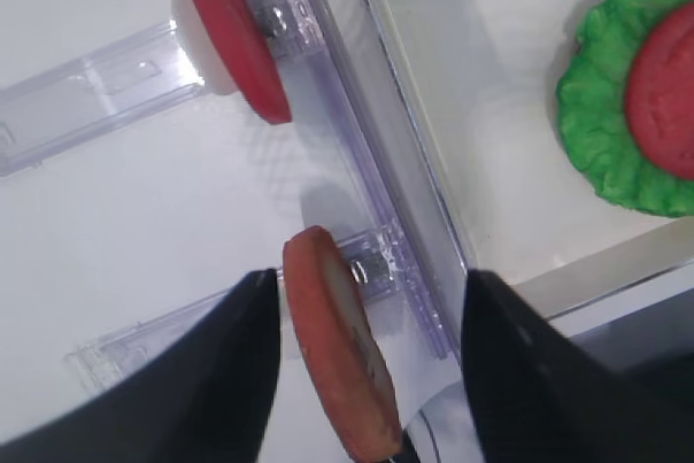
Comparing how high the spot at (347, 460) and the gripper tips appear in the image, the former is lower.
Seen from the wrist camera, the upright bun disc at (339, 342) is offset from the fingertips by 0.011m left.
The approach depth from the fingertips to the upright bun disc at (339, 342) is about 0.056m.
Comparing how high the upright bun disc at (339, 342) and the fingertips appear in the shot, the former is lower.
